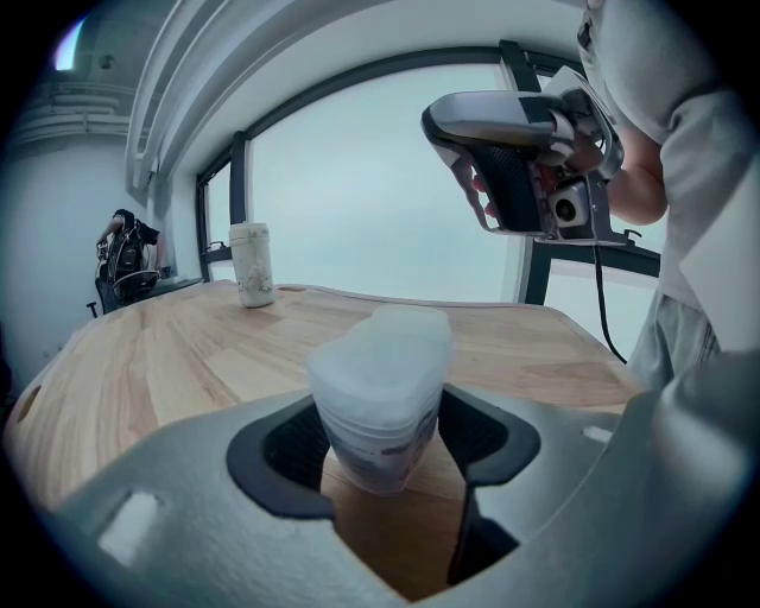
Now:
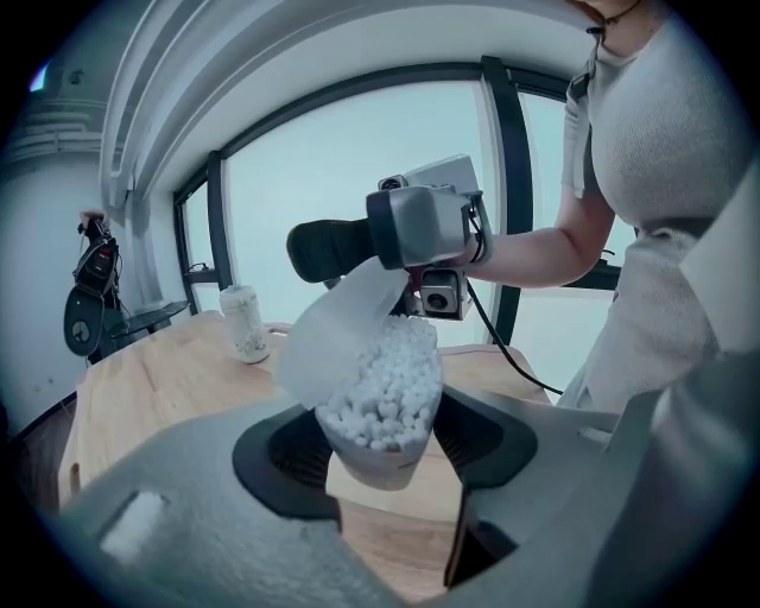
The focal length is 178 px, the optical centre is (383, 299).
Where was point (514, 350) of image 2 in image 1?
[555, 310]
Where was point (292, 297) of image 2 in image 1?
[307, 272]
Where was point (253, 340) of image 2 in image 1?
[258, 277]
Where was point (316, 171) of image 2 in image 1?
[339, 146]
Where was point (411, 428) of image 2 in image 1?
moved
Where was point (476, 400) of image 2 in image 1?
on the gripper
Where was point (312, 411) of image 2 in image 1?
on the gripper
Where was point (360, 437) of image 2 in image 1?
moved
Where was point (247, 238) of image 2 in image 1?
[267, 214]
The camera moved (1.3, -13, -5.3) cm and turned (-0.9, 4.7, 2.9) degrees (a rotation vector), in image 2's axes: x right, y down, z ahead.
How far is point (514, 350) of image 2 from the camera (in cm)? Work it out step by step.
Match in image 1: (555, 310)
Lens distortion: too large to triangulate
Depth ~ 38.0 cm
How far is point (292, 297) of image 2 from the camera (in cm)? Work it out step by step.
Match in image 1: (307, 272)
Lens distortion: small
With the camera's turn undone = (307, 272) rotated by (0.9, -4.7, -2.9) degrees = (287, 272)
Disparity in y = 272 - 297 = -25 px
Pixels from centre = 272 - 299 = -27 px
Depth = (focal length * move down - pixels from centre * move ahead) / disparity = (178 * (-13) - (-27) * (-5.3)) / (-25) = (-2314 - 143.1) / (-25) = -2457.1 / (-25) = 98.3 cm
